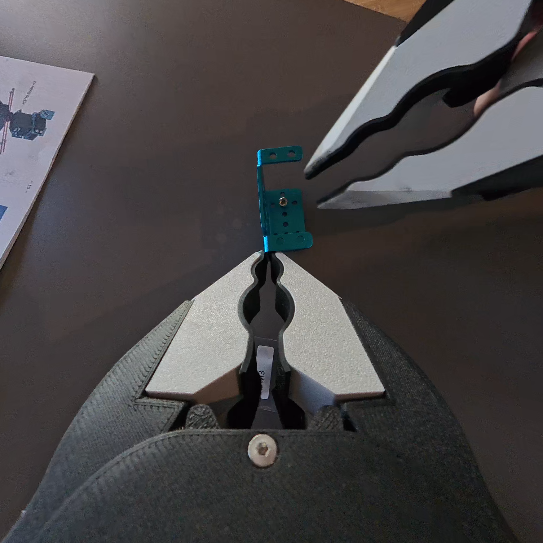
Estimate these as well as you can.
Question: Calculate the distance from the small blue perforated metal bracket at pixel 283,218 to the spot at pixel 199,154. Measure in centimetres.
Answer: 8.2

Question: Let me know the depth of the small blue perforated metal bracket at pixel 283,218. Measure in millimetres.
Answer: 162

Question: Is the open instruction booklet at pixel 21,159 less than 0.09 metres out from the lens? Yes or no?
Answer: no

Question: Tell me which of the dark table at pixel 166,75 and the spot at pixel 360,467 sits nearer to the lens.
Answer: spot at pixel 360,467

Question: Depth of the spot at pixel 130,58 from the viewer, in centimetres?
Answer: 20.6

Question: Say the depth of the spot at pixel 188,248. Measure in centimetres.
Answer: 16.9

